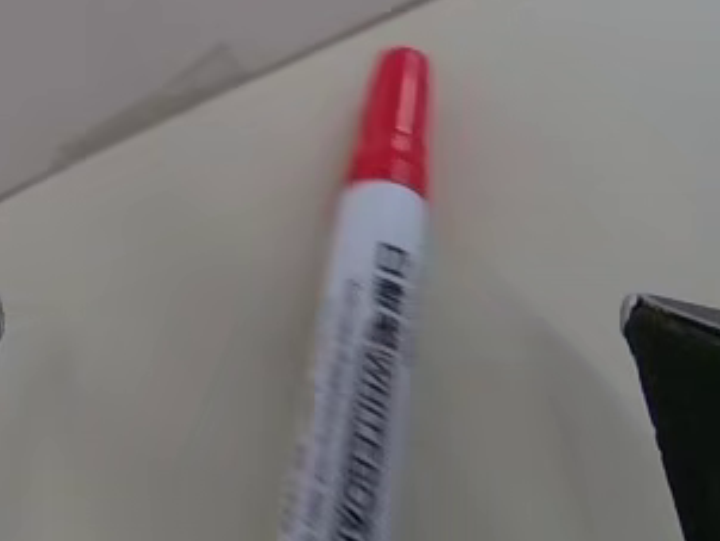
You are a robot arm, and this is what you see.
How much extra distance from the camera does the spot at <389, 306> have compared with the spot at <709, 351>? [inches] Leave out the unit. 1.7
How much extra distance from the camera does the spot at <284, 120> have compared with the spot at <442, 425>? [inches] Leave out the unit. 1.3
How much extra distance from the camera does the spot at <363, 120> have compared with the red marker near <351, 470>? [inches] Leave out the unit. 1.5
